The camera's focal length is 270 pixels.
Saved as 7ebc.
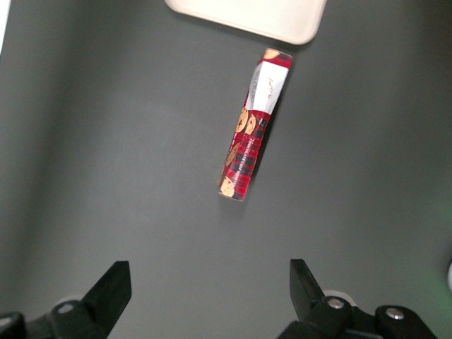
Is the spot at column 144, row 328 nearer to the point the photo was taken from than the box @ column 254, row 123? Nope
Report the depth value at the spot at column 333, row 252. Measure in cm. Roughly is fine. 54
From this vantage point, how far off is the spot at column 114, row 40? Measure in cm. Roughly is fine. 47
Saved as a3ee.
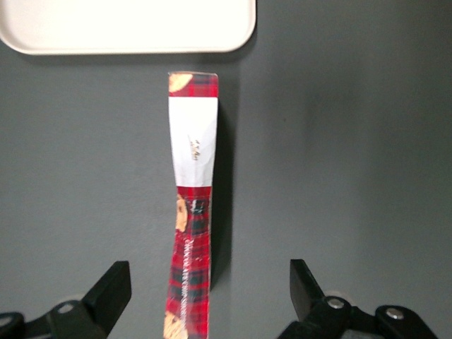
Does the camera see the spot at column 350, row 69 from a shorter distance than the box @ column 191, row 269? Nope
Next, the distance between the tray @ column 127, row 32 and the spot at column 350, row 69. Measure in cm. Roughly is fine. 24
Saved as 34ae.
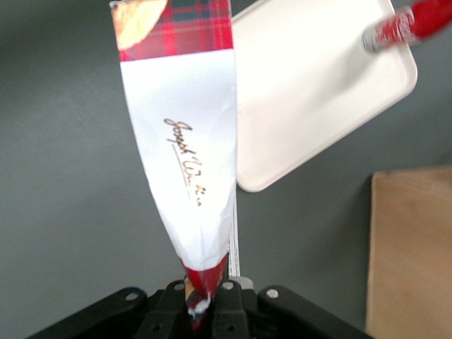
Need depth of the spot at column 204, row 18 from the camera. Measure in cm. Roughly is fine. 10
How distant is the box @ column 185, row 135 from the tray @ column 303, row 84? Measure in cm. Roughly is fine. 42
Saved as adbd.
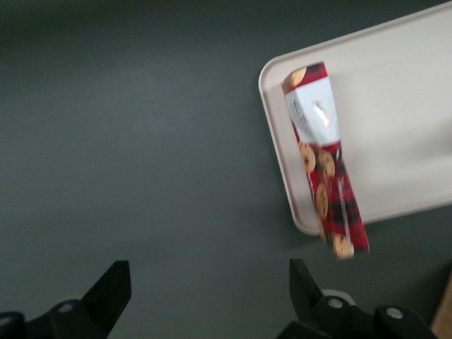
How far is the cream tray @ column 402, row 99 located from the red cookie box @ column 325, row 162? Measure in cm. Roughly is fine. 17
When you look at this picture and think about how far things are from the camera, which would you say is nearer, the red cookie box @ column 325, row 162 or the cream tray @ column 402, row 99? red cookie box
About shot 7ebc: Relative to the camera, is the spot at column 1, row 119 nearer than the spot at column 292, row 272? Nope
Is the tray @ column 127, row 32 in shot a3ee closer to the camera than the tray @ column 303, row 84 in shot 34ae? Yep
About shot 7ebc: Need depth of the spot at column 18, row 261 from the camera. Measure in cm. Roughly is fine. 54
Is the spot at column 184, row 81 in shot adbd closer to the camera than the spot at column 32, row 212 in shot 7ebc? Yep
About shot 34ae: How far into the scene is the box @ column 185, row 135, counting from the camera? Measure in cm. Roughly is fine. 10
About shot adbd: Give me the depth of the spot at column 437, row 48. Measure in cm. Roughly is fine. 37
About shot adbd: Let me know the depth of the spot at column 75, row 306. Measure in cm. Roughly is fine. 10
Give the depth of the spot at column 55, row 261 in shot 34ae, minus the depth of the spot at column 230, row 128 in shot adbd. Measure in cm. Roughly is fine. 7
